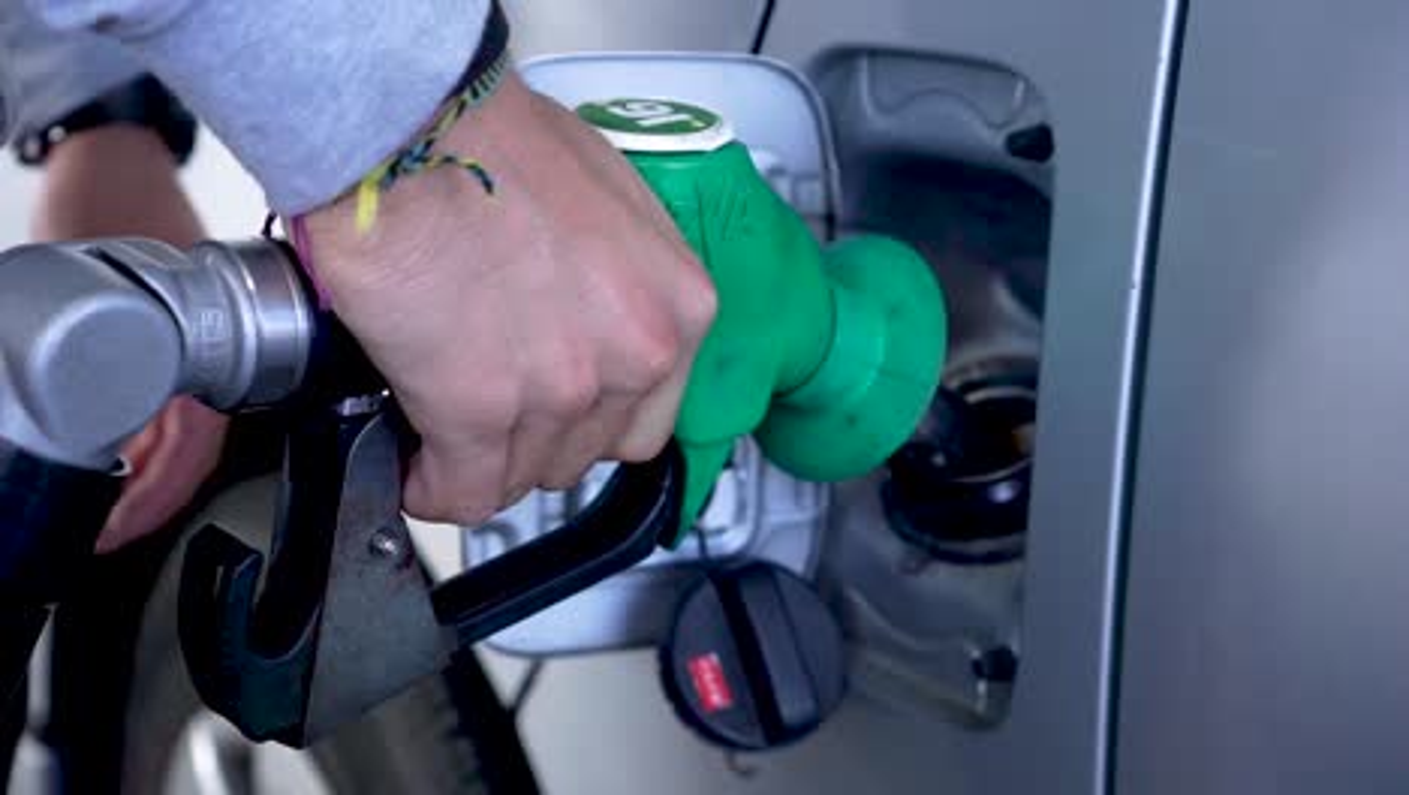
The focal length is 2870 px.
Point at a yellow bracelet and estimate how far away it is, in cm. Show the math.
Location: (429, 143)
Opposite edges: (359, 218), (507, 67)
Size in pixels = √((507 - 359)² + (218 - 67)²) = 211 px
True size ≈ 6.4 cm
Depth = focal length · true size / size in pixels = 2870 · 6.4 / 211 = 87.1 cm
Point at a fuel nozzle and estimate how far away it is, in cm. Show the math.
Location: (784, 311)
Opposite edges: (651, 100), (877, 465)
Size in pixels = √((877 - 651)² + (465 - 100)²) = 429 px
True size ≈ 15.3 cm
Depth = focal length · true size / size in pixels = 2870 · 15.3 / 429 = 102.4 cm
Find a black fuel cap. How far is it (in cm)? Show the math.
Location: (754, 657)
Opposite edges: (727, 570), (778, 745)
Size in pixels = √((778 - 727)² + (745 - 570)²) = 182 px
True size ≈ 7.1 cm
Depth = focal length · true size / size in pixels = 2870 · 7.1 / 182 = 112.0 cm
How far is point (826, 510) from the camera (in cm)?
114.5
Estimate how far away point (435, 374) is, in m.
0.873
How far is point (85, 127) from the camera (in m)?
1.645
